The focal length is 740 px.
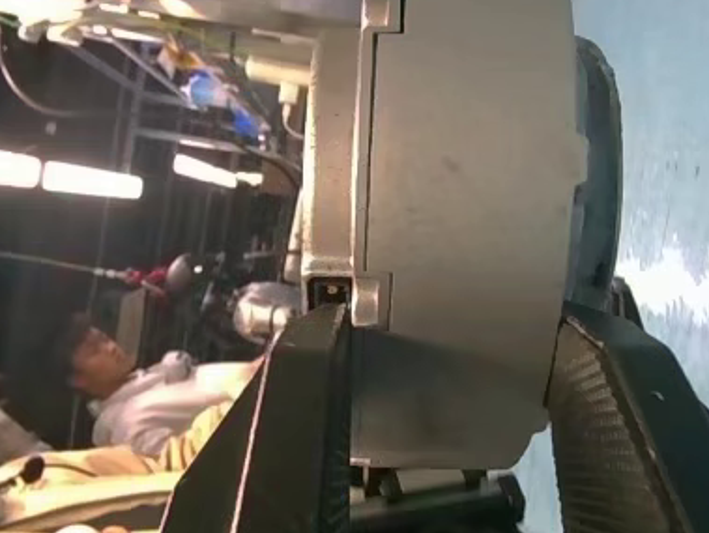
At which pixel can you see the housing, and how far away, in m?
[455,167], 0.090 m

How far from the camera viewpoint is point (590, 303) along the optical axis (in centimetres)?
10.5

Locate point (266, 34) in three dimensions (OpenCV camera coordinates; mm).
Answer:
(-108, -287, 911)

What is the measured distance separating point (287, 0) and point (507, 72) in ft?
2.856

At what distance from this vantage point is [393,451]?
104mm

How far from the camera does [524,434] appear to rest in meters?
0.101

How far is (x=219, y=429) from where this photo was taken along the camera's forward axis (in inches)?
2.91

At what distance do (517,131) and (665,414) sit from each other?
1.48 inches

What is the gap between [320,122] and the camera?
0.329 ft

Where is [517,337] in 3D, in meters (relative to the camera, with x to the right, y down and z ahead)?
(0.020, 0.009, 0.092)

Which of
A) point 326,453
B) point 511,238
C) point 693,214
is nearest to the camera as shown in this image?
point 326,453

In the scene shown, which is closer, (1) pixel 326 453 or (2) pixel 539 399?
(1) pixel 326 453

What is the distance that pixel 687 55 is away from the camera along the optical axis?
0.924ft

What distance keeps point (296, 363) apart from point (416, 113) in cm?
3.4

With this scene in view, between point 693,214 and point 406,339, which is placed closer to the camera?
point 406,339

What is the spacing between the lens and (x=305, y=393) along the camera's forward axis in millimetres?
75

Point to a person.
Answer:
(126, 361)

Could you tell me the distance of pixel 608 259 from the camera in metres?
0.107

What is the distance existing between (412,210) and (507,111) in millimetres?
17
